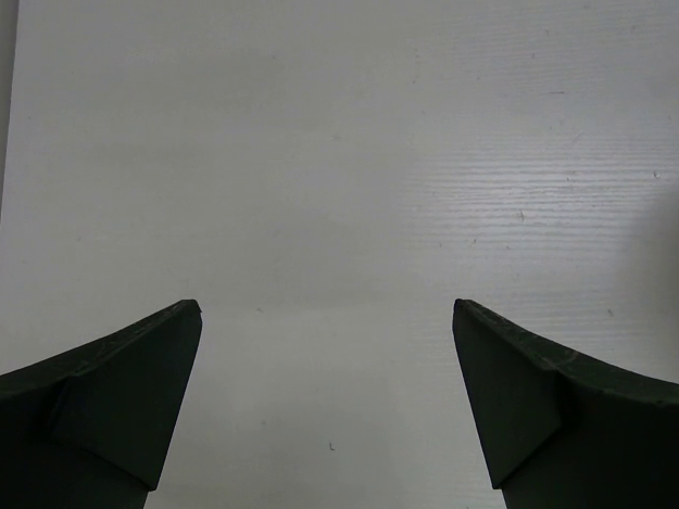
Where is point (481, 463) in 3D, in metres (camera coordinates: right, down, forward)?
(0.086, 0.127, 0.254)

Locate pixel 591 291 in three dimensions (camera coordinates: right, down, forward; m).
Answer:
(0.157, 0.023, 0.262)

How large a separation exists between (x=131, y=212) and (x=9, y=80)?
154mm

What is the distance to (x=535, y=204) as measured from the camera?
0.896ft

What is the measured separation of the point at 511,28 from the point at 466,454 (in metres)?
0.28

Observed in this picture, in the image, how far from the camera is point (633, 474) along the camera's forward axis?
0.06 meters

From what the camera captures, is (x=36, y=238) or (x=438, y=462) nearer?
(x=438, y=462)

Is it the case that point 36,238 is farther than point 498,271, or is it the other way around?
point 36,238

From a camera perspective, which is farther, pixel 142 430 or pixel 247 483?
pixel 247 483

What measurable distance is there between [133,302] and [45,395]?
0.24 metres

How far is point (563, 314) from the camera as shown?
0.26 metres

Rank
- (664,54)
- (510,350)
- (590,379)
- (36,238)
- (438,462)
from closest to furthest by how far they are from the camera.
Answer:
(590,379) < (510,350) < (438,462) < (664,54) < (36,238)

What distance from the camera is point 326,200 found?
0.29 meters

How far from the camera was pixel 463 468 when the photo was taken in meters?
0.26

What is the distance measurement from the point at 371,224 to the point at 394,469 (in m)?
0.15

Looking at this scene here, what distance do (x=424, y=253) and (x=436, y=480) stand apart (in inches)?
5.52

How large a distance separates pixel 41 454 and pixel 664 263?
1.039 ft

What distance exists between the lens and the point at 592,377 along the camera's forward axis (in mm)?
78

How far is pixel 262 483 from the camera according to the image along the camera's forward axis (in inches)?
10.43

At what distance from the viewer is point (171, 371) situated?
12.6 centimetres

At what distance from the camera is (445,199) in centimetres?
27.9

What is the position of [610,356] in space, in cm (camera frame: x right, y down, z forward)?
(16.5, 6.2, 25.6)

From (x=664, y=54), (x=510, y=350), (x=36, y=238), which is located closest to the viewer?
(x=510, y=350)
